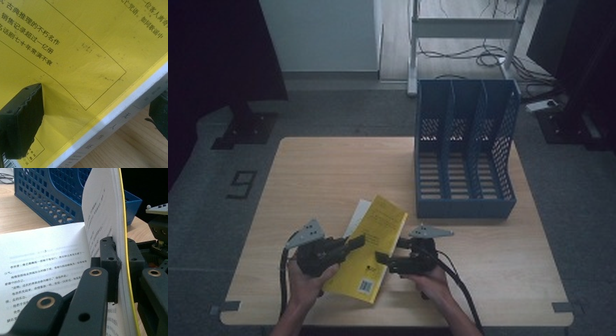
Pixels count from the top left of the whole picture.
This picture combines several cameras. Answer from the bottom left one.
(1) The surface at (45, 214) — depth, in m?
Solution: 0.373 m.
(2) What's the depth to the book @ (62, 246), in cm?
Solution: 21.6 cm.
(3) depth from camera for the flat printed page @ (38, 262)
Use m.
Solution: 0.207 m.
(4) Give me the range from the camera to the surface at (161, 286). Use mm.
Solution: 61 mm.
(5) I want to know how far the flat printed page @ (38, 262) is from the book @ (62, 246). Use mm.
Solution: 37 mm.
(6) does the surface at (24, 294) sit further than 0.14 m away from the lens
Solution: Yes.
